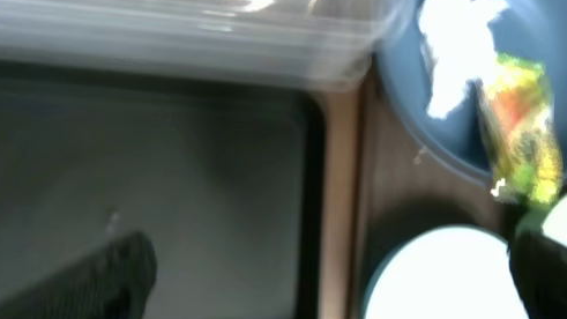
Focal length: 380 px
Along the gripper's pointing direction, the dark blue plate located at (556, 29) lies ahead of the fingertips by 25.1 centimeters.
To be in line with the dark blue plate, the fingertips should slide 19.5 centimeters to the right.
